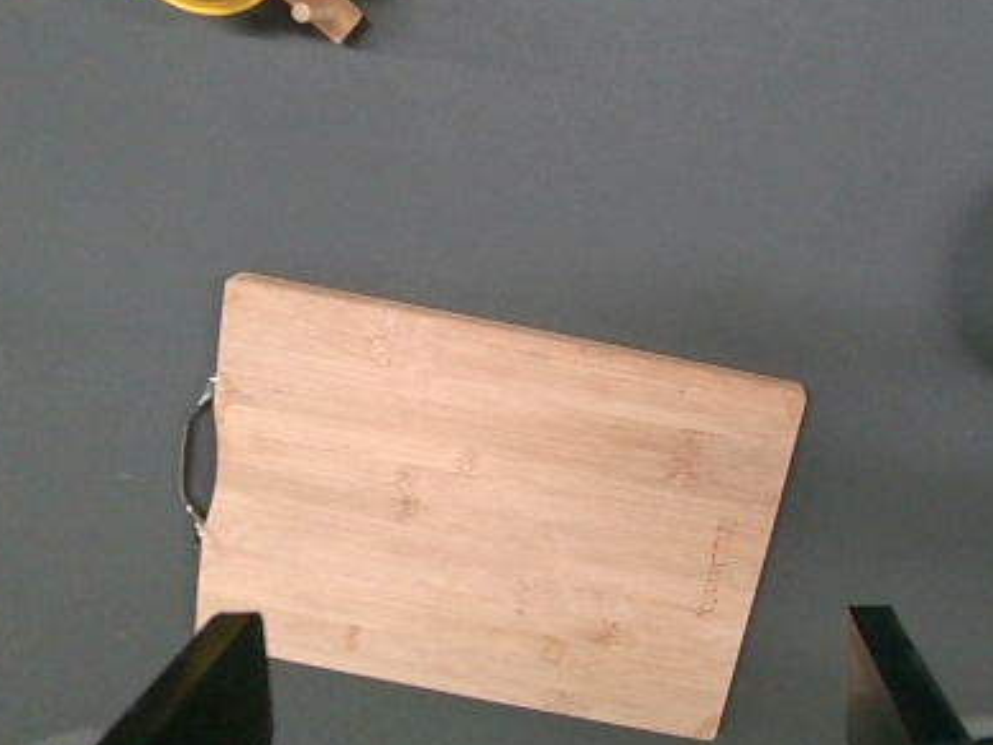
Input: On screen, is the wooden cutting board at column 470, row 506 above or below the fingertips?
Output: above
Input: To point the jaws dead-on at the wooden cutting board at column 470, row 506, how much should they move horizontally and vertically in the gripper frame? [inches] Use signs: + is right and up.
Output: [-3.1, -3.7]
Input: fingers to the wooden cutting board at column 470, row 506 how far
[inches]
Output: 16.7
